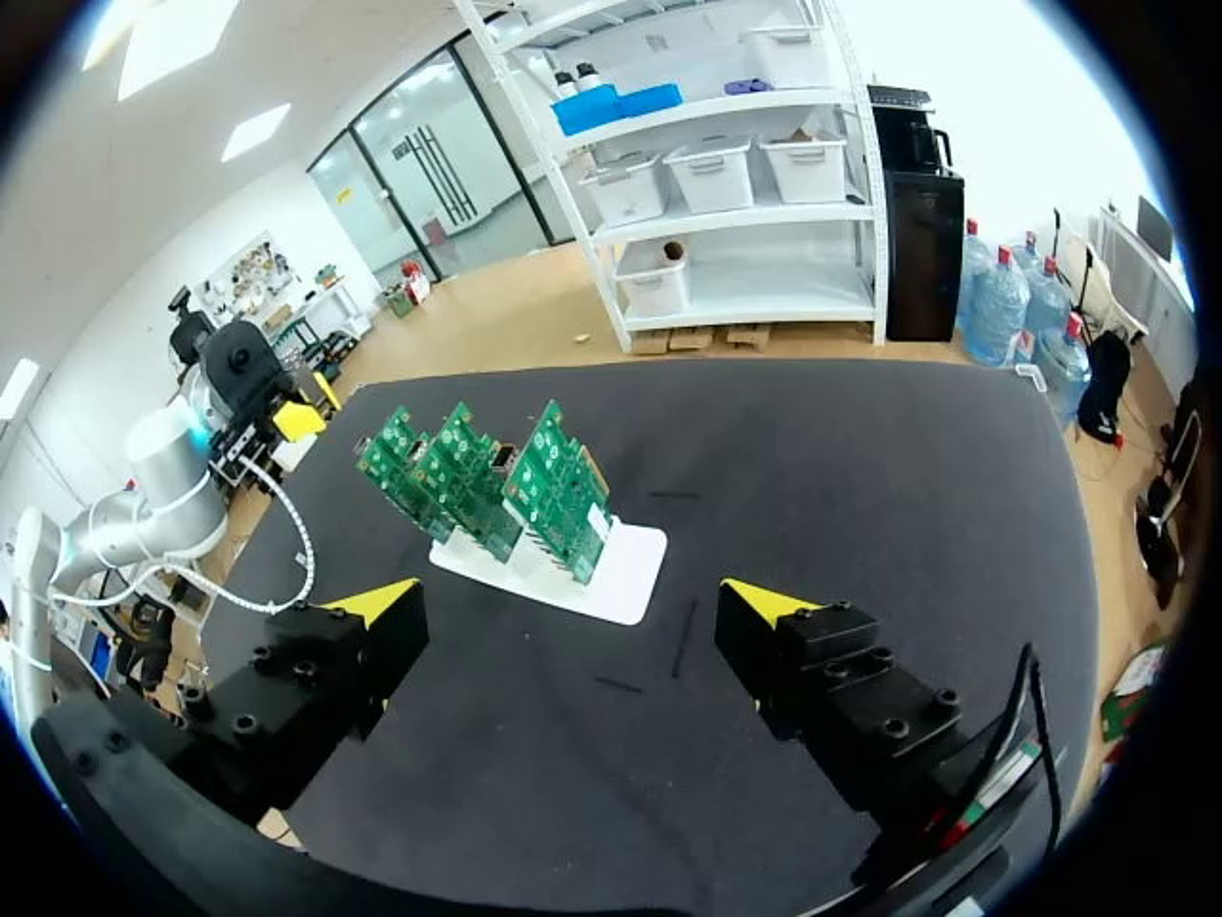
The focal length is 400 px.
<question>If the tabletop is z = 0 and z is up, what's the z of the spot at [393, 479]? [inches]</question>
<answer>4.4 inches</answer>
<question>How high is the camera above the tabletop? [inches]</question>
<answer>10.8 inches</answer>
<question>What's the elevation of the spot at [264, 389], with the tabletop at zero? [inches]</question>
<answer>8.9 inches</answer>
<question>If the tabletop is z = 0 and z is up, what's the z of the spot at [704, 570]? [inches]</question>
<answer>0.0 inches</answer>
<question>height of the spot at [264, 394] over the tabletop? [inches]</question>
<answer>8.8 inches</answer>
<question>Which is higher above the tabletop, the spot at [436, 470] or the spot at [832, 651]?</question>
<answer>The spot at [832, 651]</answer>
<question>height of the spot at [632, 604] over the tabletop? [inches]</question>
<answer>0.0 inches</answer>
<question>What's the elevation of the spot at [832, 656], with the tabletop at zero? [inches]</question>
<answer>7.3 inches</answer>
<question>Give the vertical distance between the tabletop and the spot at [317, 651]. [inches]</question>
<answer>9.1 inches</answer>
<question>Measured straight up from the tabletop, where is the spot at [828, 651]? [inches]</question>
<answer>7.4 inches</answer>
